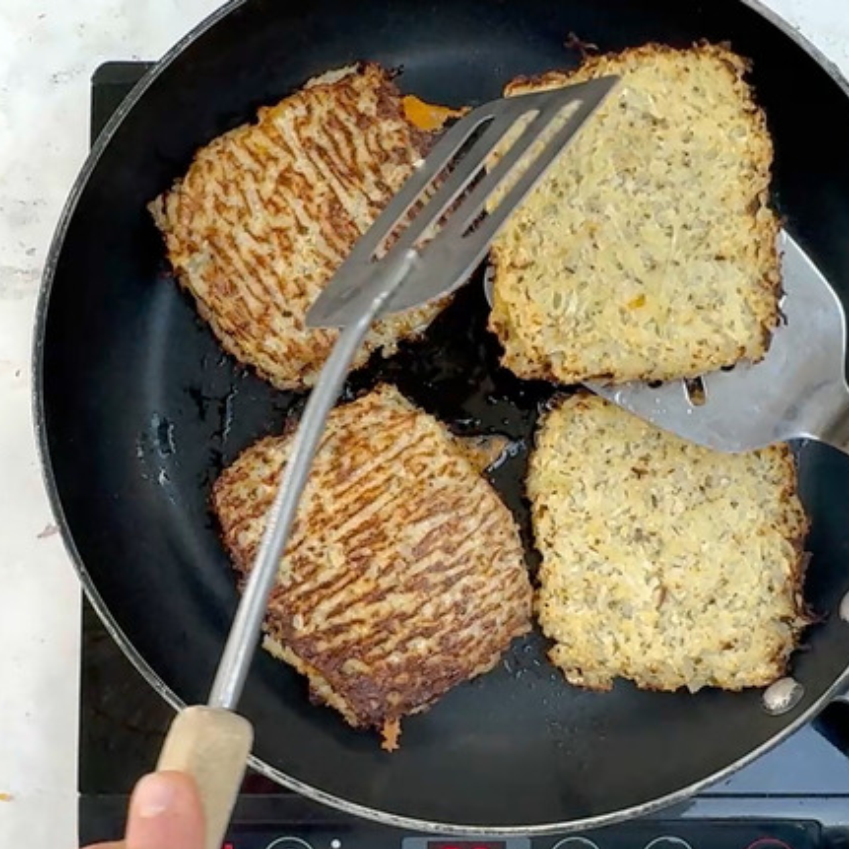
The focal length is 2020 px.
How far is the wooden spatula handle at (209, 761) located from the point at (64, 85)?
Answer: About 29.2 centimetres apart.
From the camera's point of view, is the wooden spatula handle at (209, 761) or the metal spatula at (353, 302) farther away?
Answer: The metal spatula is the farther one.
Estimate how far from the lens the point at (761, 627) is.
Answer: About 68.1 centimetres.
Has the point at (243, 50) got more than 30 centimetres of space between it and the camera?
Answer: Yes
Give me the depth of the cauliflower bread slice at (383, 562).
Answer: Roughly 67.7 centimetres.
